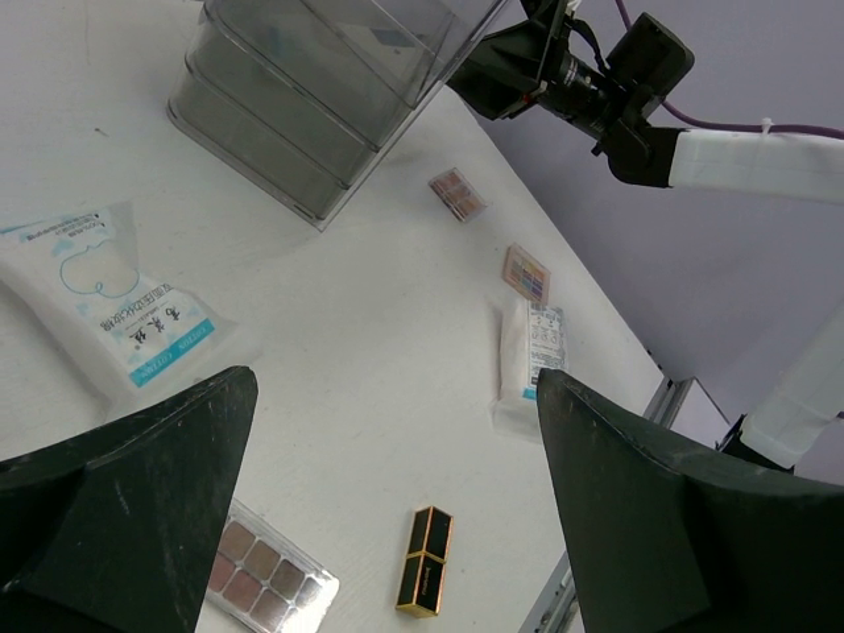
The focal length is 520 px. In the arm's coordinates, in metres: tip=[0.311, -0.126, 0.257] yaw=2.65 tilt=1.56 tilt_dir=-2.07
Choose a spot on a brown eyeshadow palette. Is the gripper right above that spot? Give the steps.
Brown eyeshadow palette: pixel (265, 580)
Where the gripper would land: (175, 555)
Gap right in the image ≈ 0.057 m
Gap up in the image ≈ -0.008 m
Image right, in the arm's axes = (cos(yaw), sin(yaw)) = (cos(2.65), sin(2.65)) = (-0.882, 0.472)
Image up, in the arm's axes = (-sin(yaw), cos(yaw)) = (-0.472, -0.882)
Move = gap right × image right + gap up × image up = 0.057 × (-0.882, 0.472) + (-0.008) × (-0.472, -0.882) = (-0.046, 0.034) m
New position = tip + move = (0.311, -0.126) + (-0.046, 0.034) = (0.265, -0.092) m
Distance to move = √((-0.046)² + 0.034²) = 0.057 m
Lined up (within 0.02 m)? 0.057 ≥ 0.02, so no
